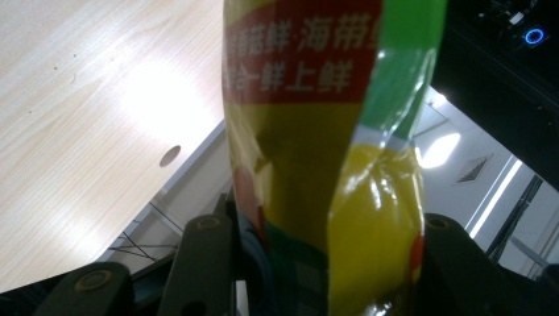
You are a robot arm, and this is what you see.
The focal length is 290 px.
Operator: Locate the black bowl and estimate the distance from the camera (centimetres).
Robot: There isn't a black bowl in this view.
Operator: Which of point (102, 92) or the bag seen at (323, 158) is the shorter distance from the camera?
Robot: The bag seen at (323, 158)
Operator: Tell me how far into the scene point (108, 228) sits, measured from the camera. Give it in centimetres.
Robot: 49.6 cm
